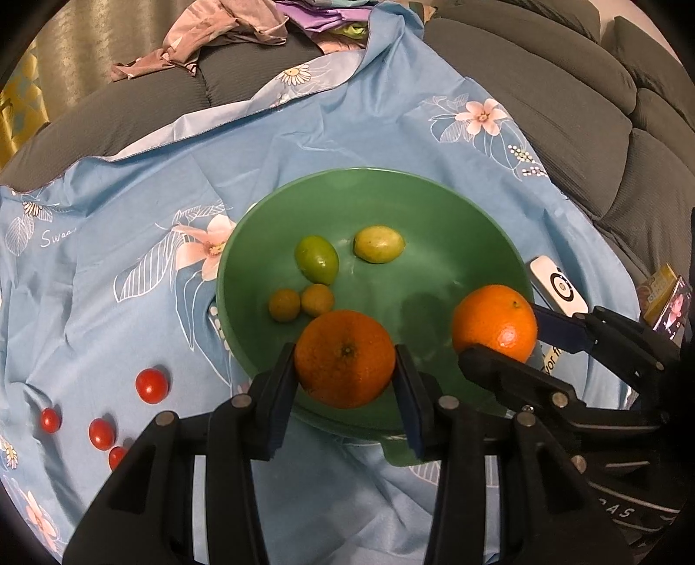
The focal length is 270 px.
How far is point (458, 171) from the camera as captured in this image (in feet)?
1.260

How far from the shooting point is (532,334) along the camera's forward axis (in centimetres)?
9.9

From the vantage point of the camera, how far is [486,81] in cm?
43.1

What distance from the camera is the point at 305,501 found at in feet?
0.396

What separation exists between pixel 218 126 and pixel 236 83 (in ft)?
0.341

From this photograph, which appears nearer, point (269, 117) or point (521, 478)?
point (521, 478)

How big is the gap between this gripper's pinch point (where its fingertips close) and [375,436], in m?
0.044

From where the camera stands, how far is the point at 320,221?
231mm

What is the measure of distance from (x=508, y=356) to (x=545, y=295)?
0.707ft

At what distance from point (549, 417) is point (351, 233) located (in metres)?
0.218

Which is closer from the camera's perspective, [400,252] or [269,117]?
[400,252]

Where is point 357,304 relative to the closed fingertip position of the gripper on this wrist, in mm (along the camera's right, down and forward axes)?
(8, -17, 96)

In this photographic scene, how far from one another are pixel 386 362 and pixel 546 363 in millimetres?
209

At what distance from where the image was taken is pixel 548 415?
0.065 m

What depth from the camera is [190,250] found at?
0.212 metres

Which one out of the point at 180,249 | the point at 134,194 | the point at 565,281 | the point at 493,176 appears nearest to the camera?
the point at 180,249

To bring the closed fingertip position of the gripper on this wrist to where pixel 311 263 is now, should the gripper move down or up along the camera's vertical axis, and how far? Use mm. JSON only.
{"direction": "up", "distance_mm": 52}

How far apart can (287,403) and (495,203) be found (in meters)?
0.392

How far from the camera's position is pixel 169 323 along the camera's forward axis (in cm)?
19.9

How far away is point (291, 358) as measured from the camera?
0.337 ft

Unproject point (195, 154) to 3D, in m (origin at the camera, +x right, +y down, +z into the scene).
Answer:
(-0.260, -0.220, 0.360)

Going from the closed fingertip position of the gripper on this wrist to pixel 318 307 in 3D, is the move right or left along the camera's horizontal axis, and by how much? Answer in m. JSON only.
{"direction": "left", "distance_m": 0.023}

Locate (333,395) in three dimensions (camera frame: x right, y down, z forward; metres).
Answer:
(-0.006, 0.041, 0.093)

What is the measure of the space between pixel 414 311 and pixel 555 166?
54.2 cm

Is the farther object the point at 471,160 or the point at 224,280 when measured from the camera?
the point at 471,160

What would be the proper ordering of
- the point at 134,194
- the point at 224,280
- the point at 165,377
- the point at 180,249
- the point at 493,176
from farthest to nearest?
the point at 493,176 > the point at 134,194 > the point at 180,249 > the point at 165,377 > the point at 224,280

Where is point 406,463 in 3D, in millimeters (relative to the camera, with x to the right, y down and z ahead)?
(27, 82, 100)
